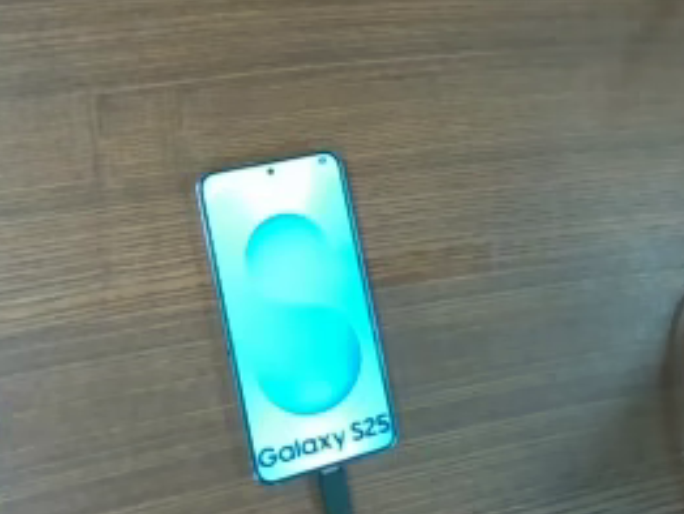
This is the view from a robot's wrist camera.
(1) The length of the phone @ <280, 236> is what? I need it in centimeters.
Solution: I'd guess 14.3 cm.
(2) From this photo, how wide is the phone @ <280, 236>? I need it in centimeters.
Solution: Around 6.8 cm, I'd say.
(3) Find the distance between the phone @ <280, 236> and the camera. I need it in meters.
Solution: Close to 0.400 m.
